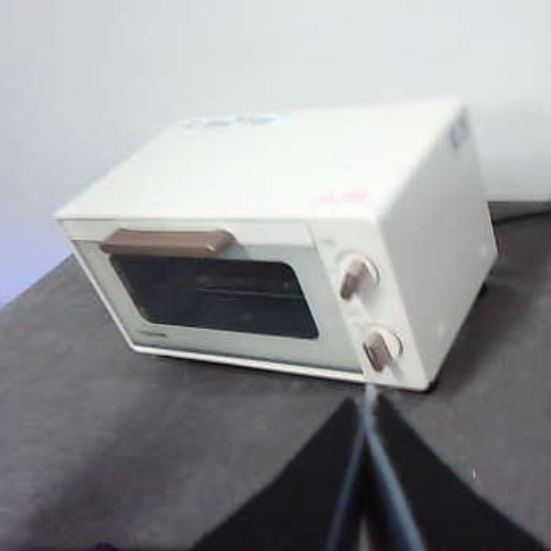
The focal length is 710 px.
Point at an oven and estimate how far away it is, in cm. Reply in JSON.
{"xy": [300, 237], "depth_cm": 56.5}
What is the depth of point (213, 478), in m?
0.636
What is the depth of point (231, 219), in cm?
58.6
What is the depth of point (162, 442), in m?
0.693
